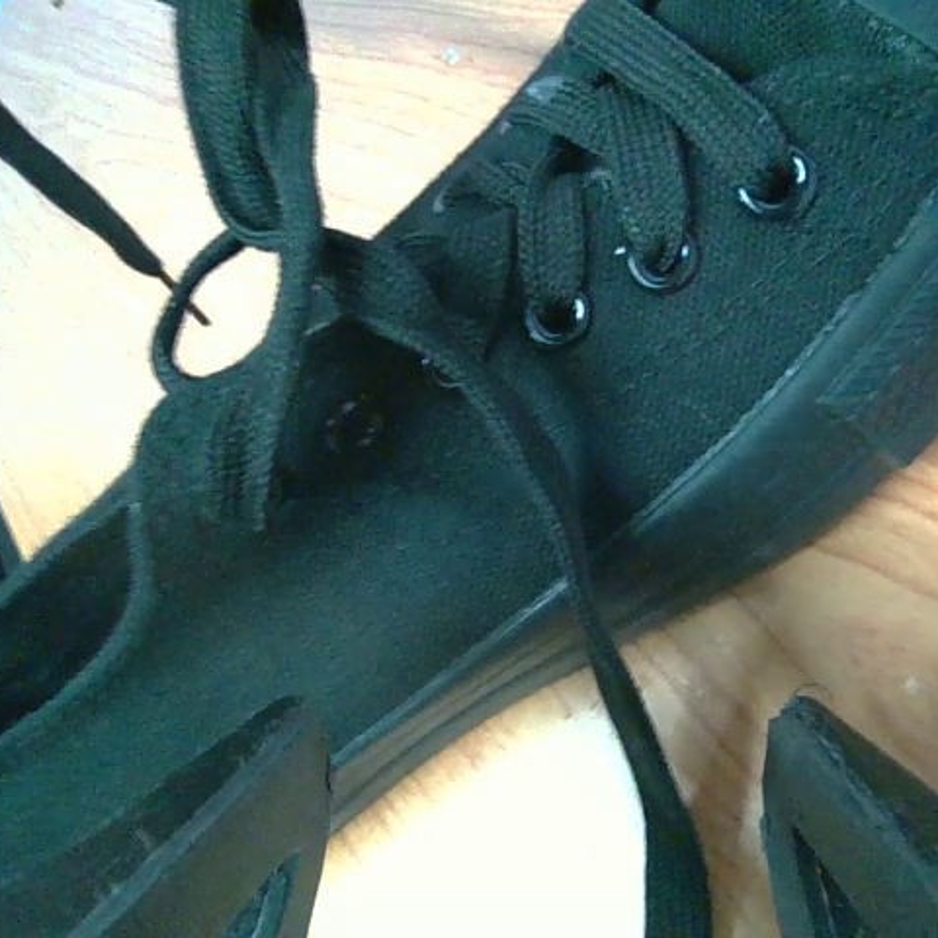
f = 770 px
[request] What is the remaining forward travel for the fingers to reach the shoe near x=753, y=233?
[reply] 29 millimetres
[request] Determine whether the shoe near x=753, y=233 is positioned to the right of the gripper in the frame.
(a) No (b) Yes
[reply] (b) Yes
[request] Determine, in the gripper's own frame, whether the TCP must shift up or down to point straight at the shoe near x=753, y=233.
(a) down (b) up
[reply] (b) up
